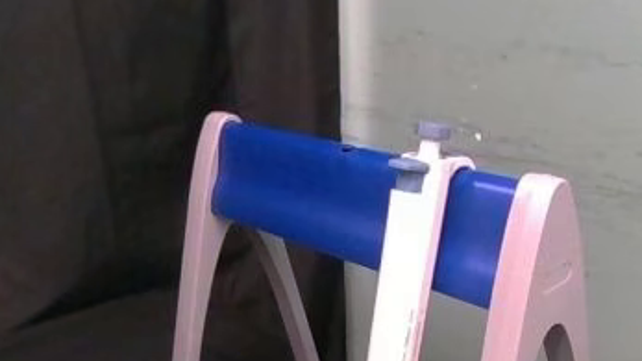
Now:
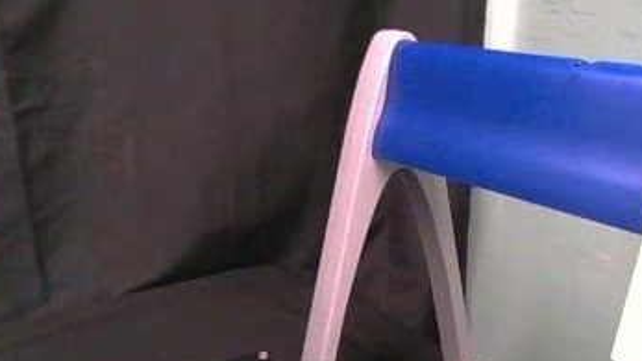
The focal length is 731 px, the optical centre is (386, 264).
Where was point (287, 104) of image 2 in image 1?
[156, 149]
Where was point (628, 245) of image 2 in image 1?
hidden
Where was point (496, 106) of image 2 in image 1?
[294, 178]
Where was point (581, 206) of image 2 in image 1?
[354, 254]
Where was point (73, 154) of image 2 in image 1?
out of view
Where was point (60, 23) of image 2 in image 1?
out of view
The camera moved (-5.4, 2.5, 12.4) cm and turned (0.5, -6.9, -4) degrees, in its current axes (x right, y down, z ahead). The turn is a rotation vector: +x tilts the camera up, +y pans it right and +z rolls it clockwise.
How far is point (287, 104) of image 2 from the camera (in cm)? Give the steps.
Same point in image 1: (156, 149)
Lens distortion: small
With the camera's turn undone = (156, 149) rotated by (-0.5, 6.9, 4) degrees = (258, 147)
Shift in y = 147 - 104 = 43 px
Pixels from centre = 147 - 264 = -117 px
Depth = (focal length · move down - pixels from centre · move ahead) / shift = (731 · 2.5 - (-117) · 12.4) / 43 = (1827.5 - (-1450.8)) / 43 = 3278.3 / 43 = 76.2 cm
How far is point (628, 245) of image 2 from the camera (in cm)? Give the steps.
Same point in image 1: hidden, so can't triangulate
Depth ≈ 83.1 cm
